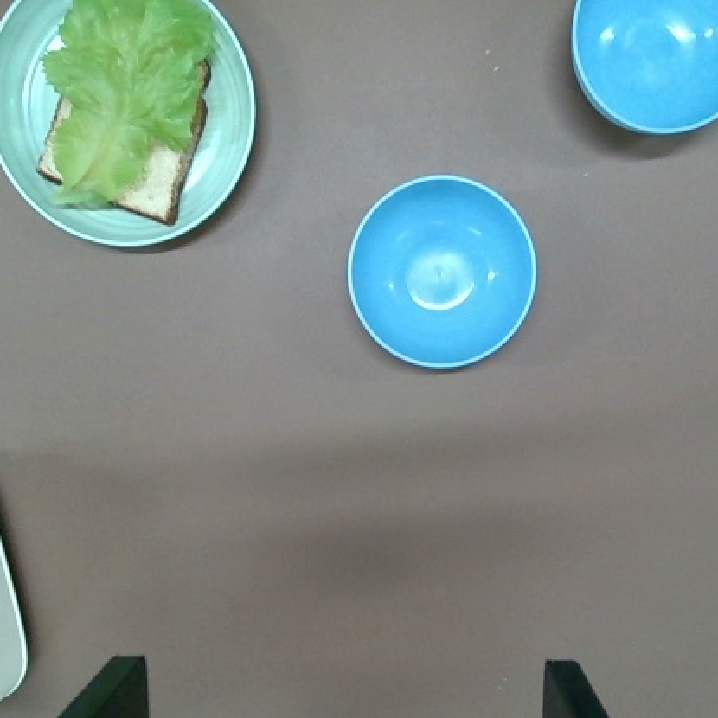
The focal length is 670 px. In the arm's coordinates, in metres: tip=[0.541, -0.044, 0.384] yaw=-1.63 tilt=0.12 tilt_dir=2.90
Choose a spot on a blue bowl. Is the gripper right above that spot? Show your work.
Blue bowl: pixel (442, 262)
Spot straight below the gripper: (388, 402)
Offset right in the image ≈ 0.043 m
Offset up in the image ≈ 0.109 m
Image right, in the arm's axes = (cos(yaw), sin(yaw)) = (cos(-1.63), sin(-1.63)) = (-0.059, -0.998)
Image up, in the arm's axes = (-sin(yaw), cos(yaw)) = (0.998, -0.059)
Move = offset right × image right + offset up × image up = 0.043 × (-0.059, -0.998) + 0.109 × (0.998, -0.059) = (0.106, -0.049) m
Goal = tip + move = (0.541, -0.044) + (0.106, -0.049) = (0.647, -0.093) m
Length of the move = √(0.106² + (-0.049)²) = 0.117 m
Lined up (within 0.02 m)? 0.117 ≥ 0.02, so no
